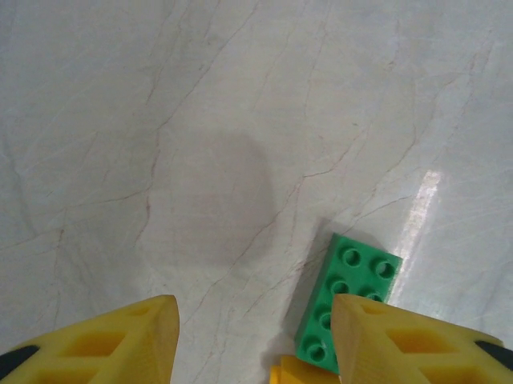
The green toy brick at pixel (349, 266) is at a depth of 148 millimeters.
